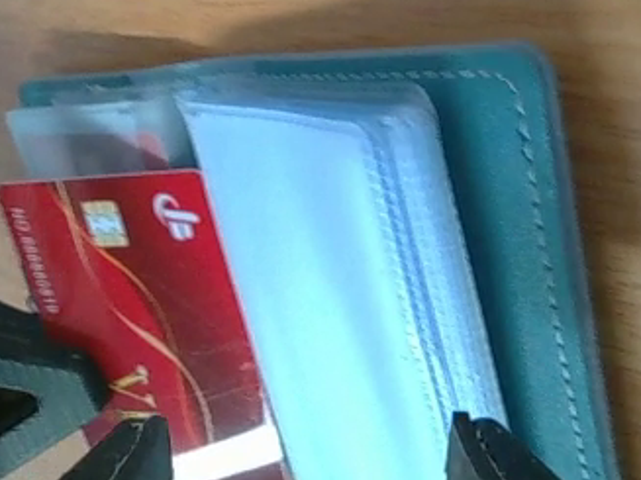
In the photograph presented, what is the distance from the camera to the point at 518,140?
9.8 centimetres

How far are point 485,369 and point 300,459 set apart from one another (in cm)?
6.6

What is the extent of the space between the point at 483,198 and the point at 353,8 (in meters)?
0.036

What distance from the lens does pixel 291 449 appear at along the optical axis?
16.7 cm

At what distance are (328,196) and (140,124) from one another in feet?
0.190

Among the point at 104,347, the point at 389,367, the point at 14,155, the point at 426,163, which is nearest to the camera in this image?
the point at 426,163

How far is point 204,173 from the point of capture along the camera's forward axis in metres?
0.144

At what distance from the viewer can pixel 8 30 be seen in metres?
0.207

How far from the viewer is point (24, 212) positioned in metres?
0.170

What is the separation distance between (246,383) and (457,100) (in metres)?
0.093

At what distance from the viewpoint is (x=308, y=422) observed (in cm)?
15.3

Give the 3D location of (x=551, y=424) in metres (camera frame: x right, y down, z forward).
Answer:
(0.034, 0.027, 0.115)

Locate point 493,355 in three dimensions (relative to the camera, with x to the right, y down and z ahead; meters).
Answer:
(0.025, 0.017, 0.114)

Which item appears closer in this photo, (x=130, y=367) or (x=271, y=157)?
(x=271, y=157)

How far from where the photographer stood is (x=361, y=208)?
0.111 metres

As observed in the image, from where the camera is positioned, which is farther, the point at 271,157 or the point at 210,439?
the point at 210,439

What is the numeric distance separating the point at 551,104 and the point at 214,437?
12.1 centimetres

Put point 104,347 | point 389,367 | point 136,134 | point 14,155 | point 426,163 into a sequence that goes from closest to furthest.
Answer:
point 426,163, point 389,367, point 136,134, point 104,347, point 14,155

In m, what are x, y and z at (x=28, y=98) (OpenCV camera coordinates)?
(-0.075, -0.036, 0.194)

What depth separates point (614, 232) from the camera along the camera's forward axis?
10.2 cm

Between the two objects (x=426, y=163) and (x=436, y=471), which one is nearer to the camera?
(x=426, y=163)

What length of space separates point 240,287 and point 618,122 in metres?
0.081

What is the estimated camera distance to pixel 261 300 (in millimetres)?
146
